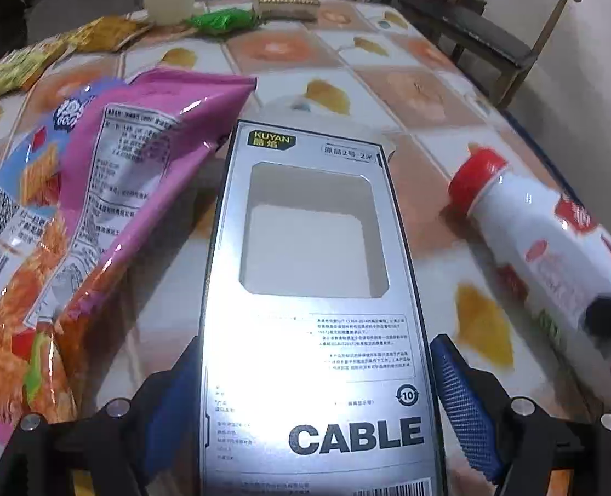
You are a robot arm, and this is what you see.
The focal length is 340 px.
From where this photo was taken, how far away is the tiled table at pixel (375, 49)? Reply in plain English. About 31.5 centimetres from the camera.
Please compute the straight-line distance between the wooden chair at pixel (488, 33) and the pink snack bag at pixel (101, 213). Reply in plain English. Around 103.8 centimetres, point to point.
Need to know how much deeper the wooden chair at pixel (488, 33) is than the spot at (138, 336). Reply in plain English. By about 58.7 centimetres.
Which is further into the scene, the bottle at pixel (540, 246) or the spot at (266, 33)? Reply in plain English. The farther one is the spot at (266, 33).
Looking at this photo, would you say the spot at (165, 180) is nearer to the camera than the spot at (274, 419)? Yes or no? No.
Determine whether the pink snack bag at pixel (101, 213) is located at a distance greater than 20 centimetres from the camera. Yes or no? No.
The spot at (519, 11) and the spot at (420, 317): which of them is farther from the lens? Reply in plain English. That's the spot at (519, 11).
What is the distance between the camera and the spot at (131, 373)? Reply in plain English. 11.8 centimetres, roughly.
